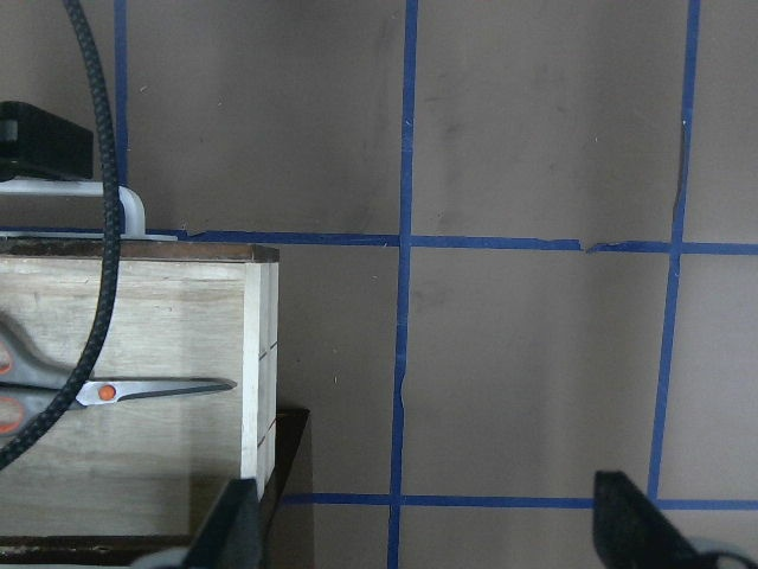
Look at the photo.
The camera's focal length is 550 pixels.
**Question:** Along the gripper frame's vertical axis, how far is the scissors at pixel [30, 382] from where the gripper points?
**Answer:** down by 2.5 centimeters

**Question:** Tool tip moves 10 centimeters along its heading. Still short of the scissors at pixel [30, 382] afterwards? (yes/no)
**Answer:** yes

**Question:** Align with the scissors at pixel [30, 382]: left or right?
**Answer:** left

